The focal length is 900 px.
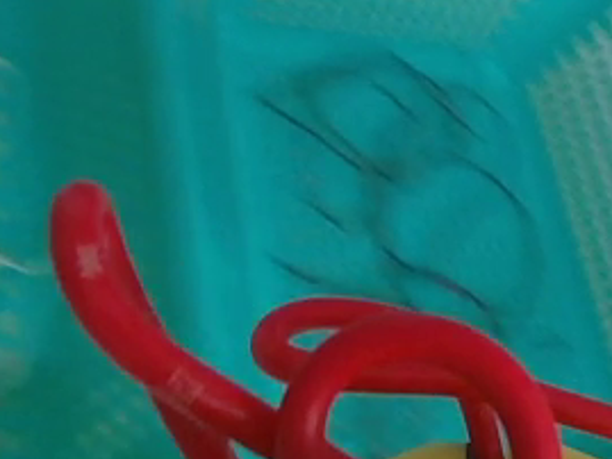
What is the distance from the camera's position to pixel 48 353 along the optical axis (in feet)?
1.191

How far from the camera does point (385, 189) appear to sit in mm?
460

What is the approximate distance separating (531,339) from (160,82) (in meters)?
0.241

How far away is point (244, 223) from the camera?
305 millimetres

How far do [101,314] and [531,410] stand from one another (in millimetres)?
32

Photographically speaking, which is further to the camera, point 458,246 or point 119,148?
point 458,246

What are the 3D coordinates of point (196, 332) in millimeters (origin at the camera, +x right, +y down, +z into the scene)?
(-32, 31, 287)

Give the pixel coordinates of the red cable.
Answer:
(403, 407)

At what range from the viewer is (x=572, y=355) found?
460 mm

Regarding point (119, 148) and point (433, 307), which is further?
point (433, 307)

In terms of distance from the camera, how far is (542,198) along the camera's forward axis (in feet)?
1.628

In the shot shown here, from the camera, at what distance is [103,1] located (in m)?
0.357

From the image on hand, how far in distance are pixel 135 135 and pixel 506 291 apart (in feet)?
0.726

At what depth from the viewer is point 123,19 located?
342 mm

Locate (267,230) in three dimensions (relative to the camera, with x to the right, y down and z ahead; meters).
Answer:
(-0.016, 0.000, 0.425)

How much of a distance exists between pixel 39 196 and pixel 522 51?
0.279 m

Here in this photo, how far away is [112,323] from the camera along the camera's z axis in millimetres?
66
